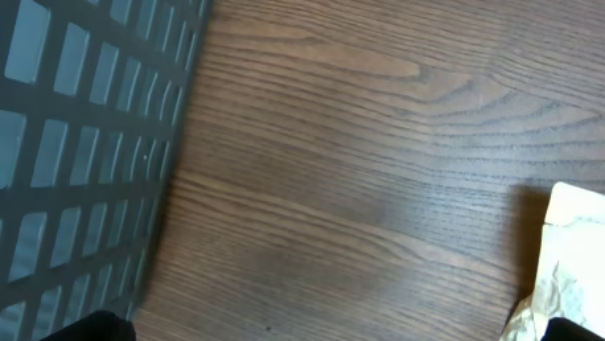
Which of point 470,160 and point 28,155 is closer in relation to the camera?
point 28,155

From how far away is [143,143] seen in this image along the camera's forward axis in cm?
25.6

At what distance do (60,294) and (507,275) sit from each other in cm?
27.6

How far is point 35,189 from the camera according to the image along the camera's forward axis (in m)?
0.166

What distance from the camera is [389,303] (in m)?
0.308

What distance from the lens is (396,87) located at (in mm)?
310

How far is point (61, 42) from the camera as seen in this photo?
0.164m

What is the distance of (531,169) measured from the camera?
295 millimetres

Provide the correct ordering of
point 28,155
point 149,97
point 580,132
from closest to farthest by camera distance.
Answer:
point 28,155 < point 149,97 < point 580,132

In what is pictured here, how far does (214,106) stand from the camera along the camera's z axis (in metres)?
0.328

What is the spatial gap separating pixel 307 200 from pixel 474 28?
173mm

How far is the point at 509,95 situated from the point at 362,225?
0.140 meters

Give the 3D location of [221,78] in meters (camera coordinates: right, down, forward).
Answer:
(-0.060, -0.068, 0.328)

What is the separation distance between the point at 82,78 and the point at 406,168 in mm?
210

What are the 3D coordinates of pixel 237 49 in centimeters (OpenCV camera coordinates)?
(-4.8, -9.0, 32.6)

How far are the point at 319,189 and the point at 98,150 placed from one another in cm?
15.5

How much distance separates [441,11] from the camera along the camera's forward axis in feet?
1.005

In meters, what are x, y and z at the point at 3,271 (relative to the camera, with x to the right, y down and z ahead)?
(-0.107, 0.036, 0.159)

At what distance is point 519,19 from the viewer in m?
0.298

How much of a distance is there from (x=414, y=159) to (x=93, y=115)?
0.677ft

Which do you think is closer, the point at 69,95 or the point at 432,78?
the point at 69,95

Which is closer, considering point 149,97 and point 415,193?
point 149,97

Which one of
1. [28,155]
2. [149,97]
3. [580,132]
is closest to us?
[28,155]
